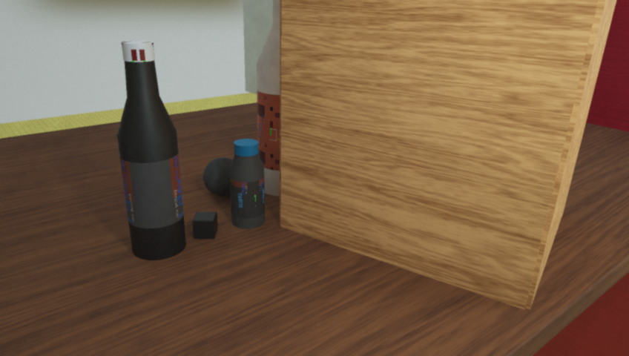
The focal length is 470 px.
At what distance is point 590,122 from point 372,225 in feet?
2.901

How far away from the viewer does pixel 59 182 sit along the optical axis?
2.353ft

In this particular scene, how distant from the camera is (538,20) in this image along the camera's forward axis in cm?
37.8

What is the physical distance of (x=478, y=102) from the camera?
0.423 metres

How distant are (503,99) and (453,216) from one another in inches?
4.90

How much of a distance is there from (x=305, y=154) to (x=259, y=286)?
0.524ft

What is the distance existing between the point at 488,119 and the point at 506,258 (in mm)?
136

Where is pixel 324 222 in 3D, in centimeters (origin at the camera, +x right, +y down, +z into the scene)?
(1.2, 5.3, 56.2)

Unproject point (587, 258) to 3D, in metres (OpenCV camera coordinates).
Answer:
(0.320, 0.095, 0.552)

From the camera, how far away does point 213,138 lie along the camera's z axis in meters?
0.946

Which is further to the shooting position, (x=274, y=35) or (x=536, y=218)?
(x=274, y=35)

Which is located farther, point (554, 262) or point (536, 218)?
point (554, 262)

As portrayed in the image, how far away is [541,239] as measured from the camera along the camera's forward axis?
433 mm

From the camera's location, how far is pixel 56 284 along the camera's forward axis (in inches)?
18.70

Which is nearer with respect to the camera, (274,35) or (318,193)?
(318,193)

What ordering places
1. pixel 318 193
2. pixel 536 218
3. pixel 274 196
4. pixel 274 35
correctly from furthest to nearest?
pixel 274 196 > pixel 274 35 > pixel 318 193 > pixel 536 218

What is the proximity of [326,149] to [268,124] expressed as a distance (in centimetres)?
15.5

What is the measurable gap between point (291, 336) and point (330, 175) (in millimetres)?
192

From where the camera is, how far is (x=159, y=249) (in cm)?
51.8

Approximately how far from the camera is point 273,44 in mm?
626

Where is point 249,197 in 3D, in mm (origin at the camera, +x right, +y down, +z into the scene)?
(-80, 24, 579)

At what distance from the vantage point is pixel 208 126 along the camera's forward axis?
1.024 metres

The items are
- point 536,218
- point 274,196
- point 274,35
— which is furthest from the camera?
point 274,196
